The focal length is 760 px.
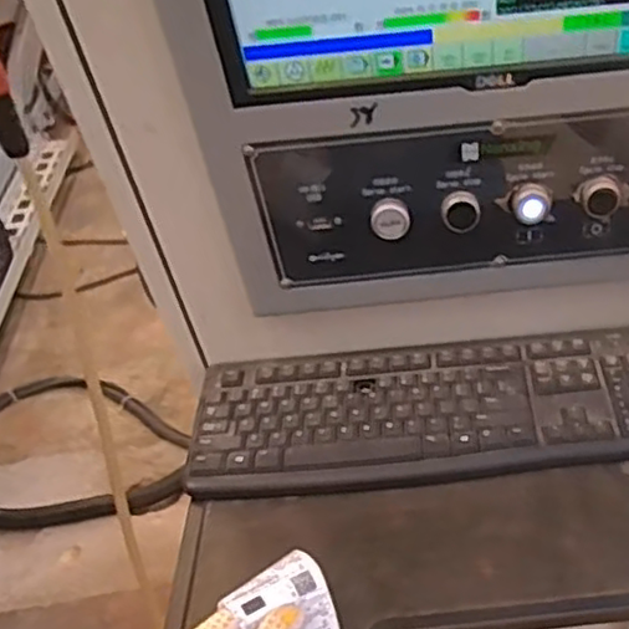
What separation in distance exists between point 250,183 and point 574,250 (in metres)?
0.265

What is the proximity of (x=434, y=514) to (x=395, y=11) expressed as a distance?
355 millimetres

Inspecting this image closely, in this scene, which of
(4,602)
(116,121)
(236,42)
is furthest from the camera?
(4,602)

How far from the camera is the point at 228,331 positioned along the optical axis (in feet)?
2.372

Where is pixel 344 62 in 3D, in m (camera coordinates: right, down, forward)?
(0.027, -0.166, 0.558)

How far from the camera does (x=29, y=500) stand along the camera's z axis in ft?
7.773

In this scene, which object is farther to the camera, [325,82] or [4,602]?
[4,602]

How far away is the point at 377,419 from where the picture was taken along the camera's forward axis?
64.1cm

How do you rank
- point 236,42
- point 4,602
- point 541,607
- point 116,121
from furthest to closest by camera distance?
1. point 4,602
2. point 116,121
3. point 236,42
4. point 541,607

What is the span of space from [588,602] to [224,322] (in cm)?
40.3

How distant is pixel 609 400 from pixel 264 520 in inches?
11.92

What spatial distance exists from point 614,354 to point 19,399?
2.206 meters

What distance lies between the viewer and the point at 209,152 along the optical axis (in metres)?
0.599

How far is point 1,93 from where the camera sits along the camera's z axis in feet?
2.187

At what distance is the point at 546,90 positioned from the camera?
1.804 ft

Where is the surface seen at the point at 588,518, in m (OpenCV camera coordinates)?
(0.211, 0.157, 0.540)

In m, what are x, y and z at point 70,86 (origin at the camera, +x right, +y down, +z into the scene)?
(-0.160, -0.150, 0.603)

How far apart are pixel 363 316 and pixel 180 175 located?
0.216 meters

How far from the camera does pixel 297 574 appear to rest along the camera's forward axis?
46.7cm

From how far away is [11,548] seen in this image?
2030 mm

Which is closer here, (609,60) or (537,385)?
(609,60)

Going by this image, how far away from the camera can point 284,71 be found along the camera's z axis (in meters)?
0.569

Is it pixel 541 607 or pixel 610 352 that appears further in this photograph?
pixel 610 352
